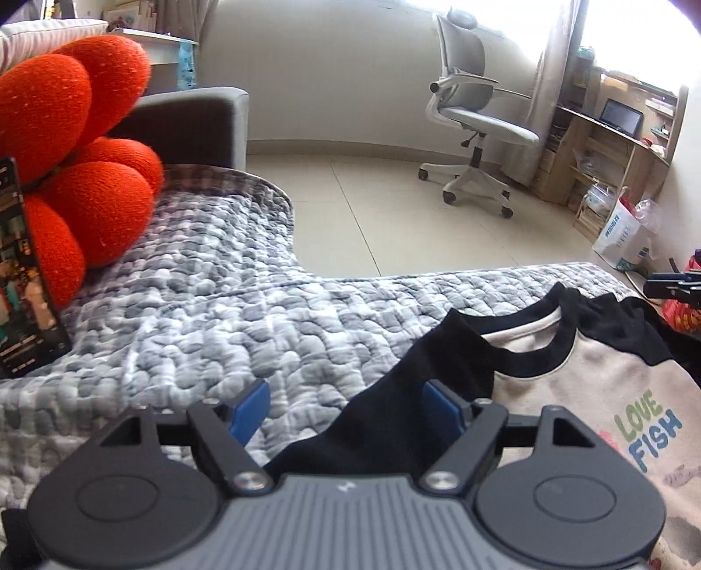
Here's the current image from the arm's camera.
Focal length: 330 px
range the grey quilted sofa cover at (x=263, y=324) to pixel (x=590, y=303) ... 320 millimeters
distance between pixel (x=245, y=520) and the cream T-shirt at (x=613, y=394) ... 286 millimeters
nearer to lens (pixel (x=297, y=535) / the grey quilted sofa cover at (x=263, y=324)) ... pixel (x=297, y=535)
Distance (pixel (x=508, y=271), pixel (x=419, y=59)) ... 1930 millimeters
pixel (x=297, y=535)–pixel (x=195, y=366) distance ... 147 millimeters
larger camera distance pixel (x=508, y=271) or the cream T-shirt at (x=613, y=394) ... pixel (x=508, y=271)
